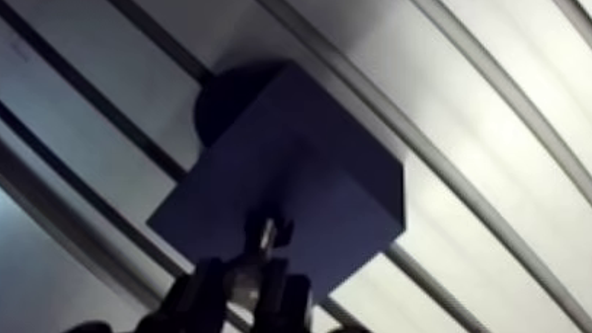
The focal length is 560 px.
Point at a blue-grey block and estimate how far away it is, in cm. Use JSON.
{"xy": [294, 160], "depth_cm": 20.1}
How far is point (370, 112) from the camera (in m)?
0.26
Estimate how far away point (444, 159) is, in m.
0.28
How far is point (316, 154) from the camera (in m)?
0.20
